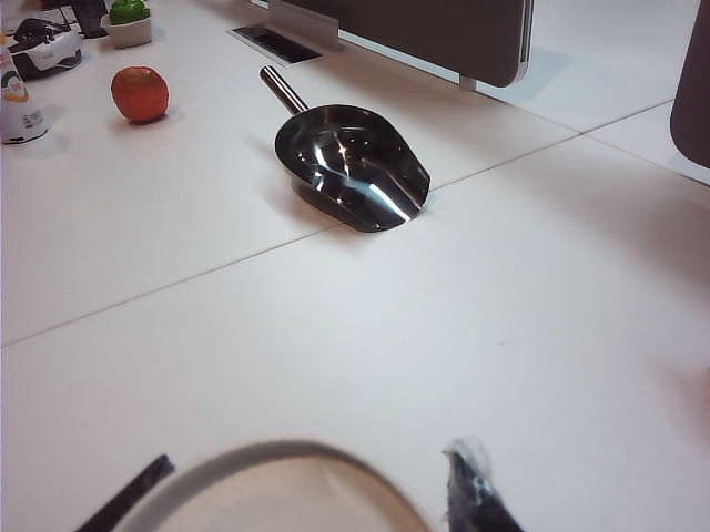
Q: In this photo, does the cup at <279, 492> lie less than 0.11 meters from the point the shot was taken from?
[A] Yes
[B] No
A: B
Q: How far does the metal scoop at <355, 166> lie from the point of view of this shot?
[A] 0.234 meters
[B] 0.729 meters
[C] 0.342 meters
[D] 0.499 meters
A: D
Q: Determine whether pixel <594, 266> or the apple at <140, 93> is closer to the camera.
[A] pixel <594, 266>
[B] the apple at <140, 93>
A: A
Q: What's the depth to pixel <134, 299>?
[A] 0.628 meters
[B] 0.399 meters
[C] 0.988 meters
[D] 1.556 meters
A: B
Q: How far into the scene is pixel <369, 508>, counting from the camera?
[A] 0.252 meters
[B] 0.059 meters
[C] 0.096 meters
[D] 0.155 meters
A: A
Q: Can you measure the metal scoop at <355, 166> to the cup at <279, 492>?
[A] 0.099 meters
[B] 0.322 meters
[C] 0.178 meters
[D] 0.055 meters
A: B
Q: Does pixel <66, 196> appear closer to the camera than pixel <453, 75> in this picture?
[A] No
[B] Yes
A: B
